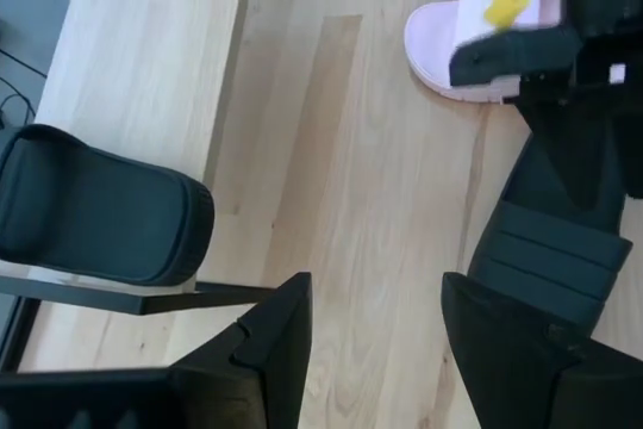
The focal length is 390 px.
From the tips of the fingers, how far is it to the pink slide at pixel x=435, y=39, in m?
0.348 m
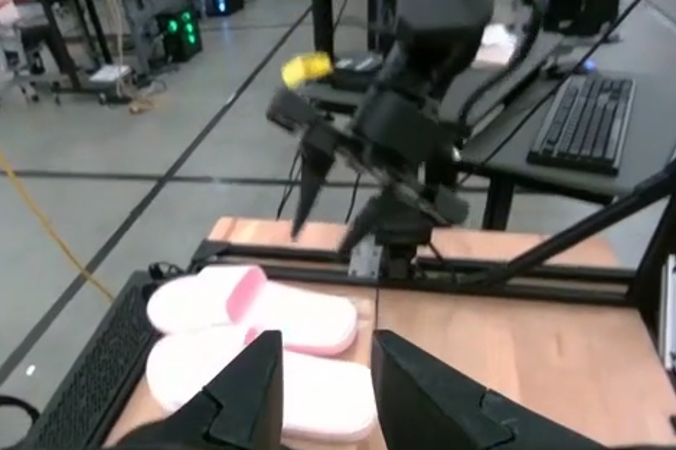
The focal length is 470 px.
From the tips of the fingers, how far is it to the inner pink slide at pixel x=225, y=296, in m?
0.418 m
